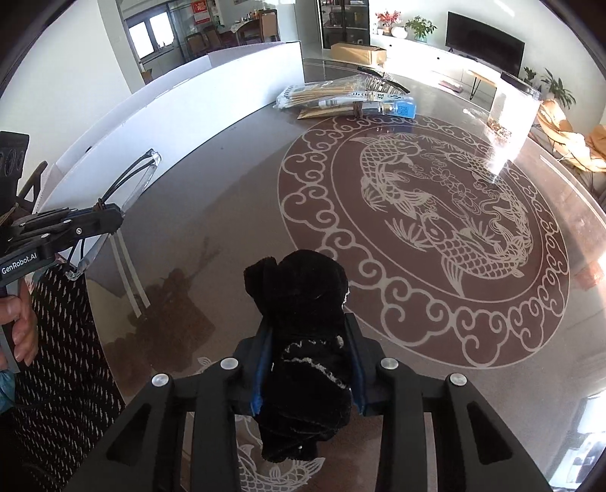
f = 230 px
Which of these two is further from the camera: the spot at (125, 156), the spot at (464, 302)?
the spot at (125, 156)
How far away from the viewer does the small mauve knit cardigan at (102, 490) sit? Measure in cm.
not in the image
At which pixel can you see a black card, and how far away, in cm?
not visible
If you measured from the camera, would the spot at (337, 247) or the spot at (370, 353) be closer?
the spot at (370, 353)
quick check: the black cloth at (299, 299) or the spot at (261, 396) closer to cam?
the spot at (261, 396)
